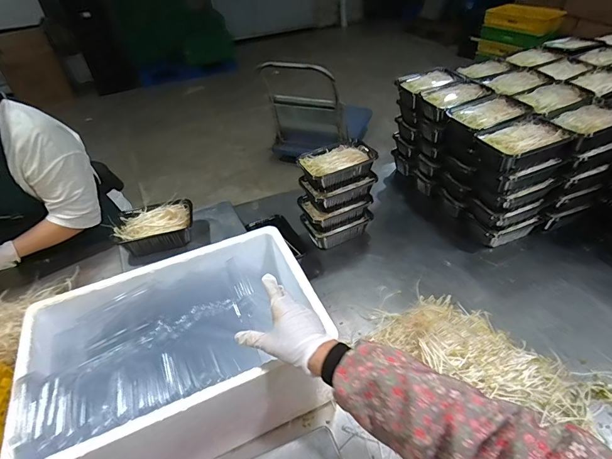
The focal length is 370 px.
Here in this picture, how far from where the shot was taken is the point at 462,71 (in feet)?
3.756

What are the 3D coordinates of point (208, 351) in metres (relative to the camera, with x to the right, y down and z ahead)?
(-0.162, 0.203, 0.612)

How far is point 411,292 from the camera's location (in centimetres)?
88.1

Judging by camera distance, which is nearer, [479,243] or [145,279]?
[145,279]

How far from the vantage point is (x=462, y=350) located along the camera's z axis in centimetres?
68.0

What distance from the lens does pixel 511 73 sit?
1.028 m

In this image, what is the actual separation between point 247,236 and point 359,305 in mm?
312

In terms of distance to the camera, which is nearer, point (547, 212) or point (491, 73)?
point (547, 212)

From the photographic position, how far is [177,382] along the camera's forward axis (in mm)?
572

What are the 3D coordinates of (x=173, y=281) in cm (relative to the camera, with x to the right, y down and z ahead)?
(-26.5, 10.3, 73.0)

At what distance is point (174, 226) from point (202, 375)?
1.270ft

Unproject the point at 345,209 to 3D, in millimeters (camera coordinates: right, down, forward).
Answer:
(104, -51, 951)

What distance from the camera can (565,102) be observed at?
0.901m

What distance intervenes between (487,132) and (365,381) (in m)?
0.669

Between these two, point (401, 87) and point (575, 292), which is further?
point (401, 87)

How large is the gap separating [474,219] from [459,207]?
0.225ft

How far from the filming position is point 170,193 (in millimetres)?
2666

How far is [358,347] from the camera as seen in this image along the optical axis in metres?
0.445

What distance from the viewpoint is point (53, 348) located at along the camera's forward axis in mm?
644

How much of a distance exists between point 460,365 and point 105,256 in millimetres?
962

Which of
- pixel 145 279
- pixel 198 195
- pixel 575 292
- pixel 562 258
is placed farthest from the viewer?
pixel 198 195

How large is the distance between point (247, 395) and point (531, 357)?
21.21 inches

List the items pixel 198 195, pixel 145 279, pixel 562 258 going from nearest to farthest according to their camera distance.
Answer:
pixel 145 279
pixel 562 258
pixel 198 195
